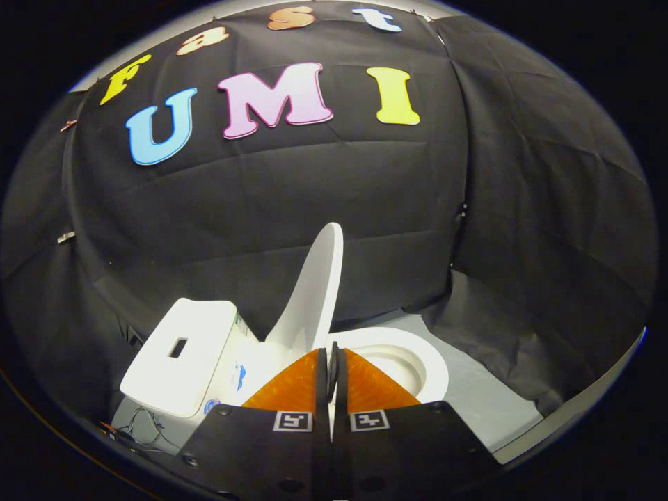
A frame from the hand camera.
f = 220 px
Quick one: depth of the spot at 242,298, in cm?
The depth is 98.3 cm.
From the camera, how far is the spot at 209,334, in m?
About 0.423 m.
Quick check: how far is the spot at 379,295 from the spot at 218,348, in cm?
I'd say 85.1 cm.
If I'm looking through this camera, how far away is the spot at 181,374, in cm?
About 28.7 cm from the camera.
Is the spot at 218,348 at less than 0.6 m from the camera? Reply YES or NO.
YES.
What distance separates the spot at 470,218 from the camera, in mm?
Depth: 907 mm.
